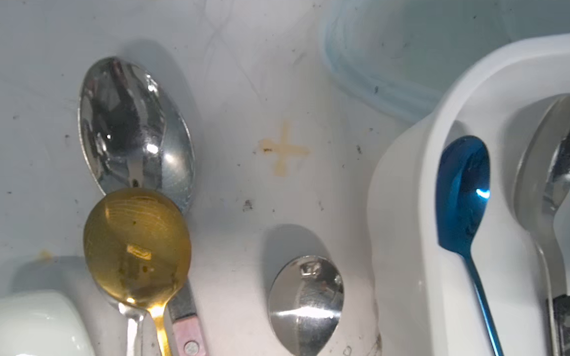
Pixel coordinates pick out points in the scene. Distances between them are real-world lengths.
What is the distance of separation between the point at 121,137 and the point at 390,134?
0.401ft

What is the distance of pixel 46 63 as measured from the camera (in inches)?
5.78

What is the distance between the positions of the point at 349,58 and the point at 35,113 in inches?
5.49

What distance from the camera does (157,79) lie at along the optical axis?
155 mm

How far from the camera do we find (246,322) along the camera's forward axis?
0.152 m

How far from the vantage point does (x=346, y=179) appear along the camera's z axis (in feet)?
0.548

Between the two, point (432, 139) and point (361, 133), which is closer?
point (432, 139)

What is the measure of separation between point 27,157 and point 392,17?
176 millimetres

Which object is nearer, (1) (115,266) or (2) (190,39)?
(1) (115,266)

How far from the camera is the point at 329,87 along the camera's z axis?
6.66 inches

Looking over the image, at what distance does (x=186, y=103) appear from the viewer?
15.6 centimetres

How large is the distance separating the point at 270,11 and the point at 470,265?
0.512ft

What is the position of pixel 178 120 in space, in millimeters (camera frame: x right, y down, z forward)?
(-42, -20, 137)

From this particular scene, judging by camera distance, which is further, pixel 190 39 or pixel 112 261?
pixel 190 39

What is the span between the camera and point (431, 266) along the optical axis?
0.100 metres

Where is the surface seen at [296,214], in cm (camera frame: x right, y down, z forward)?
(0.6, 1.8, 16.1)

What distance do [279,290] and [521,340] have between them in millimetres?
148

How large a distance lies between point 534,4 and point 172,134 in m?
0.202

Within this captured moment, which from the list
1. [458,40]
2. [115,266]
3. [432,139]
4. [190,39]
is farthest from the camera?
[458,40]

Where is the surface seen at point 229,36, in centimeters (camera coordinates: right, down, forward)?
(-2.5, -5.8, 16.2)

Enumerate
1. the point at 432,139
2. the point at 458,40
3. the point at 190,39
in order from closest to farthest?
the point at 432,139 → the point at 190,39 → the point at 458,40

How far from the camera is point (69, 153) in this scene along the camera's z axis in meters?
0.145

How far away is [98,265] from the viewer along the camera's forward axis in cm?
12.7
